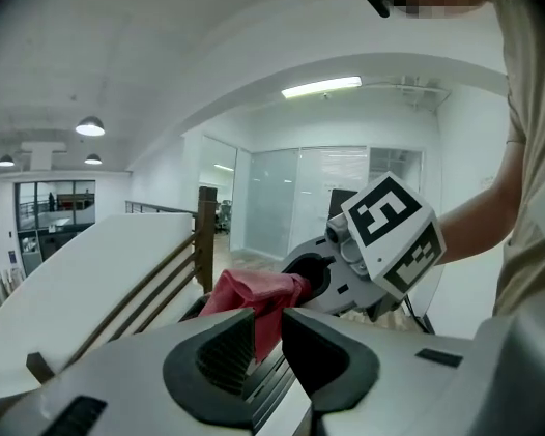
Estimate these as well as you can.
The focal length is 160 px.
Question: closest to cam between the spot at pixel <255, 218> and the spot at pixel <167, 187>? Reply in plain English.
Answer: Between the spot at pixel <255, 218> and the spot at pixel <167, 187>, the one closer to the camera is the spot at pixel <167, 187>.

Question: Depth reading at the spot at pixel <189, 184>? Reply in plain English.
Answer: Measured from the camera, the spot at pixel <189, 184> is 8.4 feet away.

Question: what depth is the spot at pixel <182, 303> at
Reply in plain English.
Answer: The spot at pixel <182, 303> lies at roughly 5.2 feet from the camera.

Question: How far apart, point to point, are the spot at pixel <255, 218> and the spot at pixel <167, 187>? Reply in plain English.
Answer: From the spot at pixel <255, 218> to the spot at pixel <167, 187> it is 6.8 feet.

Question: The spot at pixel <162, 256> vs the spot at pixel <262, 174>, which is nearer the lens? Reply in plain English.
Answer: Weighing the spot at pixel <162, 256> against the spot at pixel <262, 174> for camera distance, the nearer is the spot at pixel <162, 256>.

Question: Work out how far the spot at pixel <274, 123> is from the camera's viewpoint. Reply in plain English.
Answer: Measured from the camera, the spot at pixel <274, 123> is 11.2 feet away.

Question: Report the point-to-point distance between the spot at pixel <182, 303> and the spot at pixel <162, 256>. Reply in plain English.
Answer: The spot at pixel <182, 303> and the spot at pixel <162, 256> are 2.2 feet apart.

